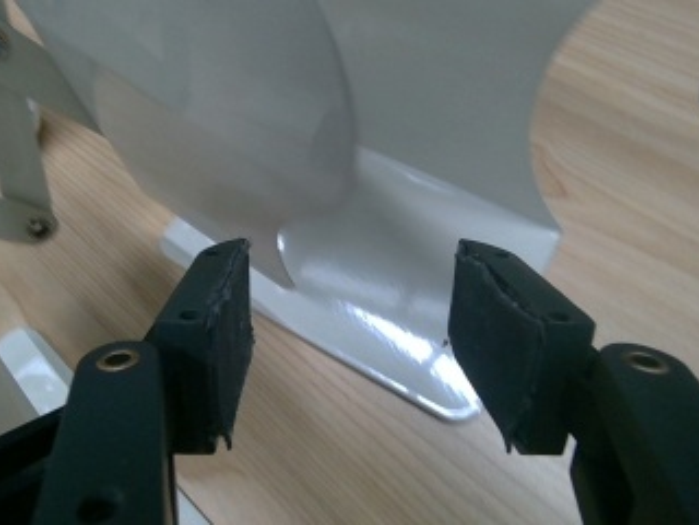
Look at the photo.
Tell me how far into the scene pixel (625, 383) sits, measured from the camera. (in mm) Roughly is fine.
67

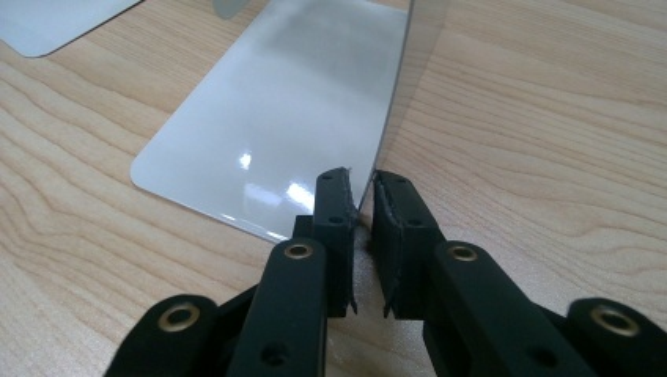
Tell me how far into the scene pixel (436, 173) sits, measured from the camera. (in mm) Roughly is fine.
125

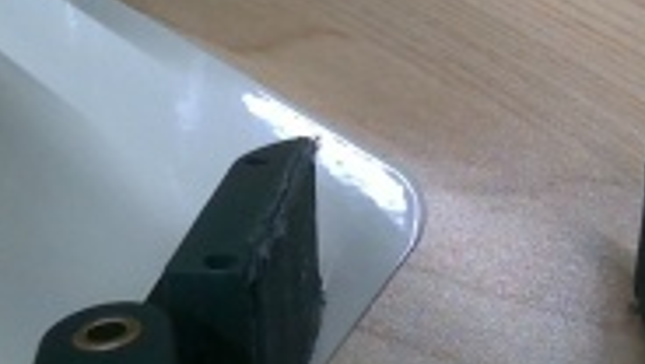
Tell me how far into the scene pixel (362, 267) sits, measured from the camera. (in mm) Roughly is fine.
111

